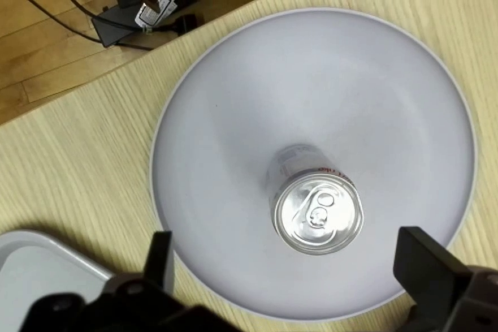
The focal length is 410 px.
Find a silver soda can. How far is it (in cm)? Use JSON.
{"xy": [317, 216], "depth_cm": 24.8}
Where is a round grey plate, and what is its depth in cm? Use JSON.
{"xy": [320, 78], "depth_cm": 33.4}
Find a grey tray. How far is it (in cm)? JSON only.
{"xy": [26, 269], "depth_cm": 40.1}
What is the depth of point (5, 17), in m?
1.08
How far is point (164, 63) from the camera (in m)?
0.34
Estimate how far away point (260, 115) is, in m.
0.34
